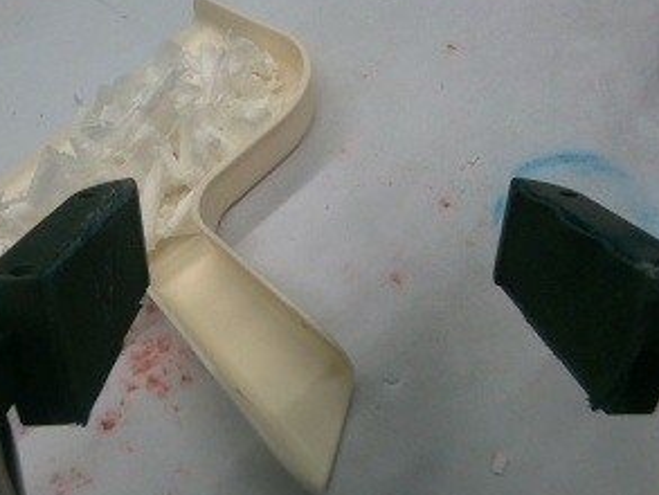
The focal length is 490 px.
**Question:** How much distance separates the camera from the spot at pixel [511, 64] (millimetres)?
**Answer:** 175

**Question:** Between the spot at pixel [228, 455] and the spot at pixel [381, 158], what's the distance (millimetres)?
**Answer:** 103

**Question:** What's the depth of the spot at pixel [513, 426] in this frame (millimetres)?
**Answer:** 117

